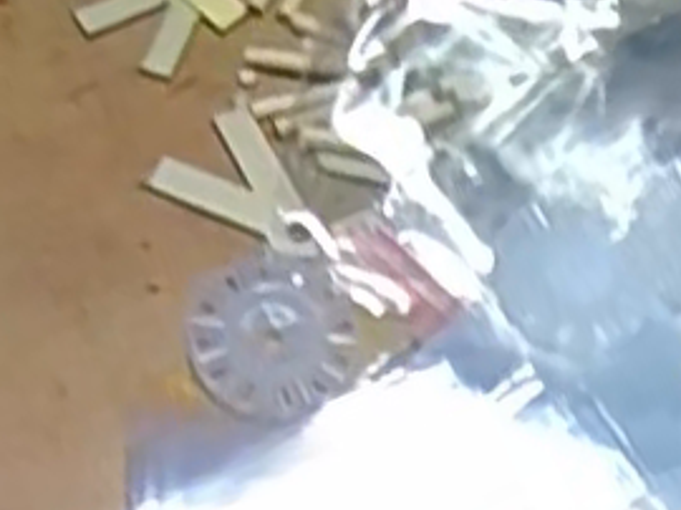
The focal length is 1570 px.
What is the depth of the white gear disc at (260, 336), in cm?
36.5
